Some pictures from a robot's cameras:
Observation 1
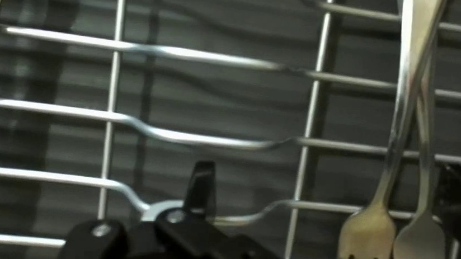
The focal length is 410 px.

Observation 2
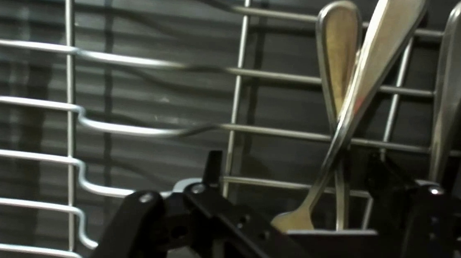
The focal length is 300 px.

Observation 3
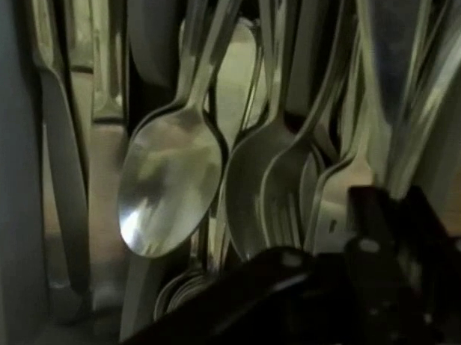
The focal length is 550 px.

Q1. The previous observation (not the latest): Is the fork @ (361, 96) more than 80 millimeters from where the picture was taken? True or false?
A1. true

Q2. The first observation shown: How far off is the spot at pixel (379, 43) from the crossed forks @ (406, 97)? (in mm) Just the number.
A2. 33

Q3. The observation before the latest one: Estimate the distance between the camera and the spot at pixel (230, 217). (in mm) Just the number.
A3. 93

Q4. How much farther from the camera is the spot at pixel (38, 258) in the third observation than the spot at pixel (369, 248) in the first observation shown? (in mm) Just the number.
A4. 94

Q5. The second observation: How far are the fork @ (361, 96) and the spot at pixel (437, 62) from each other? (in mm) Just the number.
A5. 57

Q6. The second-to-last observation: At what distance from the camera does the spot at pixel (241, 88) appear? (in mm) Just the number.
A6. 185

